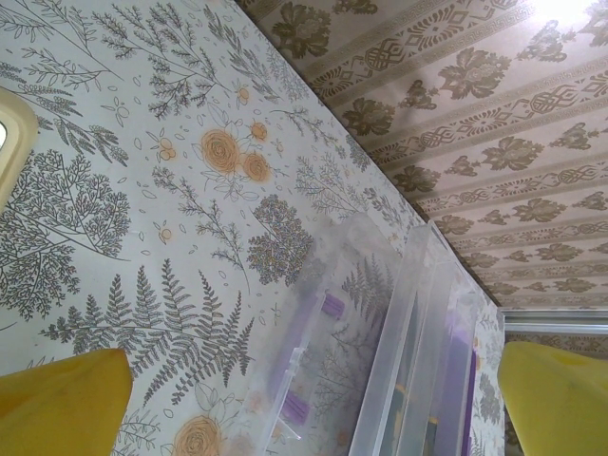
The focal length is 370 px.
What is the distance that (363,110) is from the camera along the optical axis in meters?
0.487

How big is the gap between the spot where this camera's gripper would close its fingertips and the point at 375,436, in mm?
174

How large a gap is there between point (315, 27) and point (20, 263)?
1.159 ft

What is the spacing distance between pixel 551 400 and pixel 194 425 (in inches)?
10.51

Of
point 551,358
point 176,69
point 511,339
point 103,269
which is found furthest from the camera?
point 511,339

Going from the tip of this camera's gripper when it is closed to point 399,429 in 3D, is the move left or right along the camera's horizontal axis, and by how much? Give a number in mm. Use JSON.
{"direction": "right", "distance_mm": 70}

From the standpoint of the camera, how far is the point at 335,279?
0.426 metres

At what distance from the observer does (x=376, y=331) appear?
18.67 inches

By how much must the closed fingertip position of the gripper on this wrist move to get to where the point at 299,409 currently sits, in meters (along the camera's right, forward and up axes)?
(-0.009, 0.262, -0.141)

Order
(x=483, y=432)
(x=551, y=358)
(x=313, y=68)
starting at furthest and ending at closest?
(x=483, y=432)
(x=313, y=68)
(x=551, y=358)

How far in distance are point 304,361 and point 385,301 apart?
173 mm

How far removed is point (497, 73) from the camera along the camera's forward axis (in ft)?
1.305

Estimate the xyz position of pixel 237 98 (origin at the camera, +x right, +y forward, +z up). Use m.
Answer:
(-0.067, 0.355, 0.125)

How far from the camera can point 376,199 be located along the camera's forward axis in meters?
0.521

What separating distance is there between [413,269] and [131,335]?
22.3 cm

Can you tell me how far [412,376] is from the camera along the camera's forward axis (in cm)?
31.0

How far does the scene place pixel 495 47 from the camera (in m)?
0.374

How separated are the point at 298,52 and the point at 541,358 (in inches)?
16.97

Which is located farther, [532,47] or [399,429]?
[532,47]

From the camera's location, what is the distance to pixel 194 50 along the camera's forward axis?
325 millimetres

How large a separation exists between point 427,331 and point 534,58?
0.973 feet

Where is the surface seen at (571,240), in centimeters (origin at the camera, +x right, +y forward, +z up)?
(44.7, 62.0, -2.1)

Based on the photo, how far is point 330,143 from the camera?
457 mm

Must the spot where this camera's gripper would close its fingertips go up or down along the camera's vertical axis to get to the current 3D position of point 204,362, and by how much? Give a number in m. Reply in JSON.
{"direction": "down", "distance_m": 0.071}

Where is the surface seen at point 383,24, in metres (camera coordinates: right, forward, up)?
(0.079, 0.382, 0.213)

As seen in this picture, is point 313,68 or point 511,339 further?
point 511,339

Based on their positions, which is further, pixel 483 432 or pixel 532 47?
pixel 483 432
